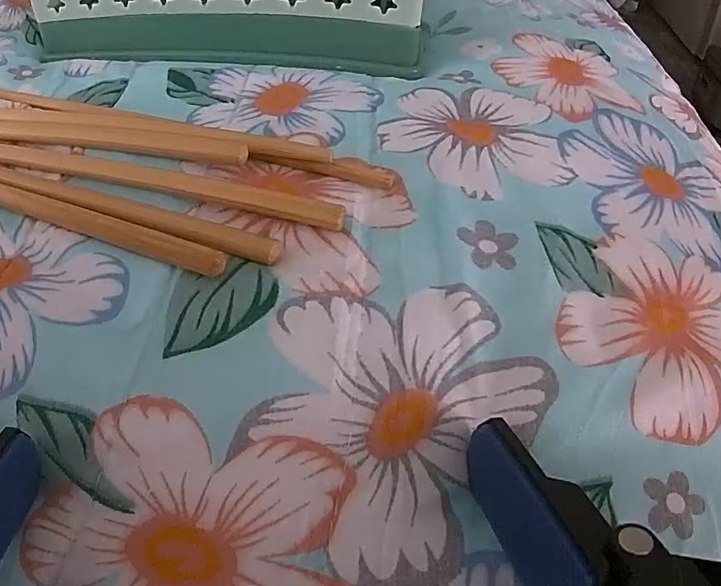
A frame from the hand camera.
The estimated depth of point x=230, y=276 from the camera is 13.3 centimetres.
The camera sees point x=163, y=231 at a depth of 13.9 centimetres.
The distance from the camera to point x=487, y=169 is 16.7 centimetres.
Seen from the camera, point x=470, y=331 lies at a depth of 13.0 centimetres.
